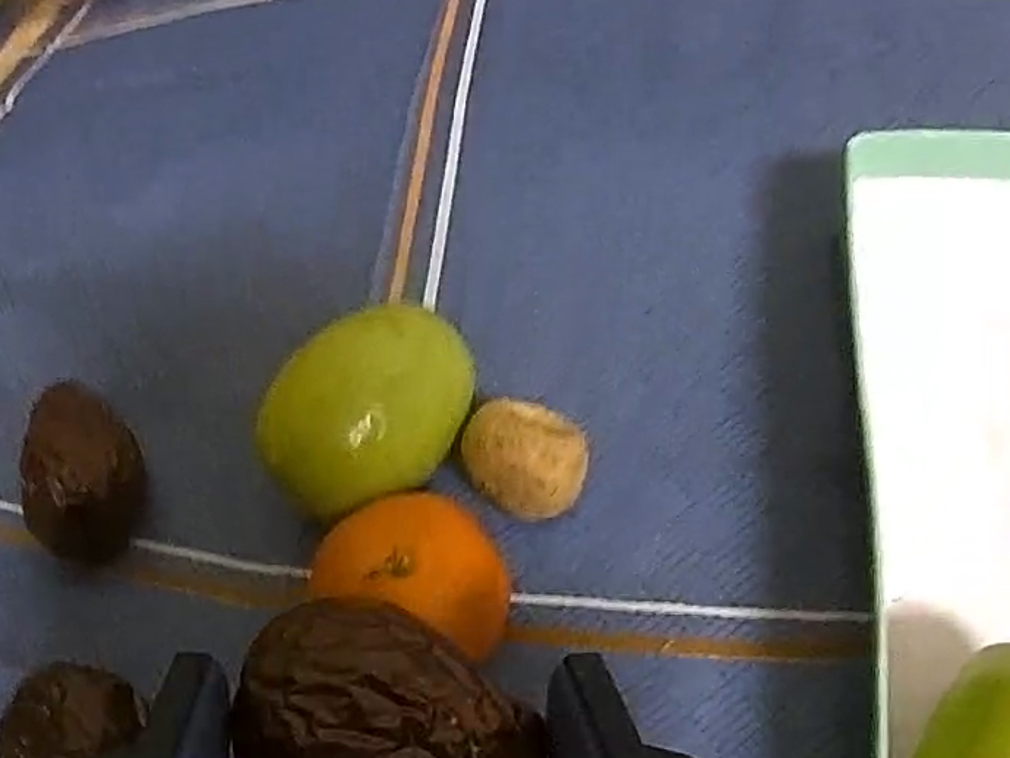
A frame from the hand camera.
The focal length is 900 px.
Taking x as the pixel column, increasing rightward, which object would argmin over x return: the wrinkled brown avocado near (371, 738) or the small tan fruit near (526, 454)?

The wrinkled brown avocado.

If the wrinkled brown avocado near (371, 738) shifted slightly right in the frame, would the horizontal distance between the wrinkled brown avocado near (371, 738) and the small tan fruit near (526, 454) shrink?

Yes.

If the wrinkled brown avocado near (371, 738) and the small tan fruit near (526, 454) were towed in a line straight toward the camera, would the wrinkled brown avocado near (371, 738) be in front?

Yes.

